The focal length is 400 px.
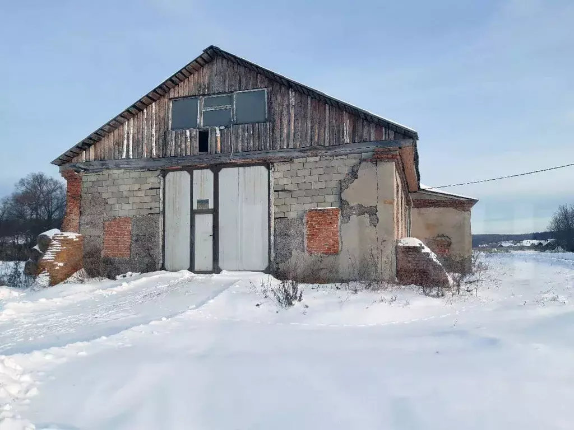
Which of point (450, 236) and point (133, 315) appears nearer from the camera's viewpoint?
point (133, 315)

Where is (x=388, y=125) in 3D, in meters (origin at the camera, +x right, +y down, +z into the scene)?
(2.57, -2.25, 10.12)

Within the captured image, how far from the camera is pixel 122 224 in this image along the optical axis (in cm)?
1223

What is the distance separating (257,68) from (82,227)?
24.0ft

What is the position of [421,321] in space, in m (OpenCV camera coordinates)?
(2.18, 1.74, 6.52)

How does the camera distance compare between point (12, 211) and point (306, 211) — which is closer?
point (306, 211)

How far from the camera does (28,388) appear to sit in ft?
12.1

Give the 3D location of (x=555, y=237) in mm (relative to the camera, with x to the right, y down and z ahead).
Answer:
(41827, 3540, 62562)

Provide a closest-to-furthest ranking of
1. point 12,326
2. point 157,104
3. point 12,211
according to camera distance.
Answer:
point 12,326
point 157,104
point 12,211

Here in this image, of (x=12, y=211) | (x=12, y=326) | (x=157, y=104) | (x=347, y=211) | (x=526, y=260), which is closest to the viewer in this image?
(x=12, y=326)

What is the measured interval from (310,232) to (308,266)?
0.90 meters

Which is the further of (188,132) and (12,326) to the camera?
(188,132)

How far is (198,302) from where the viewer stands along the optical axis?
7.66 metres

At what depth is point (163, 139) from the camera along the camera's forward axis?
1213cm

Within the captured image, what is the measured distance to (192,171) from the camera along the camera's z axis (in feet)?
39.1

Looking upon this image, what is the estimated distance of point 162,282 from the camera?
33.2 ft

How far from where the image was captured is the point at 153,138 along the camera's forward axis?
40.0 feet

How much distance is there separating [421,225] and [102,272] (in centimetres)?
1296

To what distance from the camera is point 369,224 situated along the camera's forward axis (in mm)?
10273

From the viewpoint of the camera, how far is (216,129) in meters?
11.8

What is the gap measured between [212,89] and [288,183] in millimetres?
3788

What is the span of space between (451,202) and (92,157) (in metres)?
14.1

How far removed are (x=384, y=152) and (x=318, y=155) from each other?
1731mm
